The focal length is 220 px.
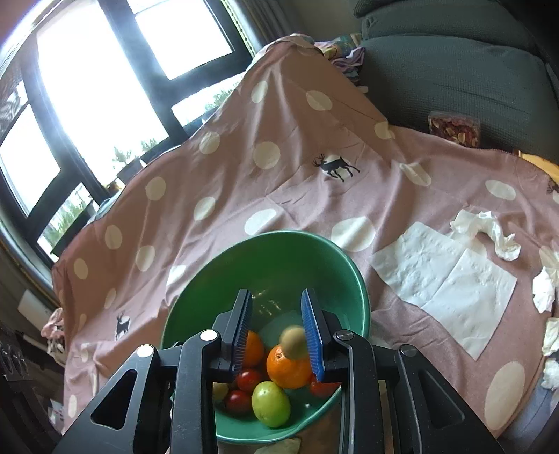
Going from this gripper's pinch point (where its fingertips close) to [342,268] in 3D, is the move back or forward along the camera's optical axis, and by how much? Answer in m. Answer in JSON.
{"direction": "forward", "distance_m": 0.047}

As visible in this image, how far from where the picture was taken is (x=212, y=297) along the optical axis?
0.243m

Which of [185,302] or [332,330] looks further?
[185,302]

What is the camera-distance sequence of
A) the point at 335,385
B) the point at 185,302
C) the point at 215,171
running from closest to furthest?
the point at 335,385 → the point at 185,302 → the point at 215,171

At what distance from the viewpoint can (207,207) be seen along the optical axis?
0.488 m

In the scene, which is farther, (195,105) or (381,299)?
(195,105)

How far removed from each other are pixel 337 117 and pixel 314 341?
490 millimetres

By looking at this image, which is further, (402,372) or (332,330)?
(332,330)

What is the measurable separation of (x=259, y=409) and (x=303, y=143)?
1.565ft

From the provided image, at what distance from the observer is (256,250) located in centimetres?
24.0

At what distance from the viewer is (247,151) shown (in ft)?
1.630

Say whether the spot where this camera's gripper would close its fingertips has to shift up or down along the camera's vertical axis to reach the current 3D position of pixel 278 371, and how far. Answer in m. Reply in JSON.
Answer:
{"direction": "down", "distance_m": 0.074}

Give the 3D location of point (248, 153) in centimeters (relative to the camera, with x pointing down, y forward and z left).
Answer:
(-21.2, 49.7, 7.5)

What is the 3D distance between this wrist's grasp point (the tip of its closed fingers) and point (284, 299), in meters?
0.119

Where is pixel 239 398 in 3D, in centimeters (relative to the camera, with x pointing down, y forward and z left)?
(15.0, 16.1, 3.7)

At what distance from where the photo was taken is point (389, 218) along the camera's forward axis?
0.856ft

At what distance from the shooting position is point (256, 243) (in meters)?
0.237

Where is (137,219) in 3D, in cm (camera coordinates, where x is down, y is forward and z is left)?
(-5.7, 50.1, 38.9)

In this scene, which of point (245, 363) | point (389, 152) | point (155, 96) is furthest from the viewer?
point (155, 96)

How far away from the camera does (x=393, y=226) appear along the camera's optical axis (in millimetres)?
256

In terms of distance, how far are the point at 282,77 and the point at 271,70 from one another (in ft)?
0.172

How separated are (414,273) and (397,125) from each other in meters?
0.415

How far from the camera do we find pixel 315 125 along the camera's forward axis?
1.432ft

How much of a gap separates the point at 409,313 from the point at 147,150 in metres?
1.379

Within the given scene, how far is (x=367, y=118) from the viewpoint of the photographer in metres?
0.437

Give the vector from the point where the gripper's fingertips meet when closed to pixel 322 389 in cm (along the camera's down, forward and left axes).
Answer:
(8.3, 1.0, -3.4)

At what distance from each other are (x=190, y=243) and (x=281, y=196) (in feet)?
0.712
